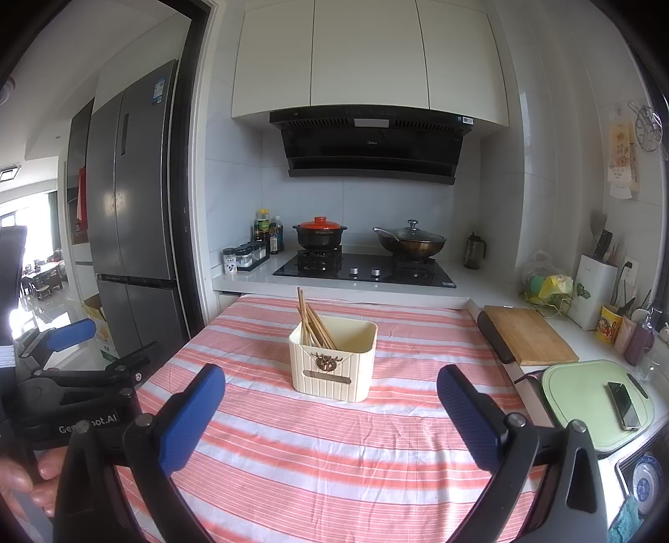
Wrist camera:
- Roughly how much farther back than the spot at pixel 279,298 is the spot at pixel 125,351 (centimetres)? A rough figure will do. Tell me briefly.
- My estimate is 32 cm.
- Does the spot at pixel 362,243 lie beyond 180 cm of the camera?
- no
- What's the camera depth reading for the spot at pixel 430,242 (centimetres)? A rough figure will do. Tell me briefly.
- 100 cm.
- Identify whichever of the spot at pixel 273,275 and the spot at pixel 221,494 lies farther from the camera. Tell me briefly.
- The spot at pixel 273,275 is the farther one.
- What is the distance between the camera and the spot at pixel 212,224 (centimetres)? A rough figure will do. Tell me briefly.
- That's 97 cm.
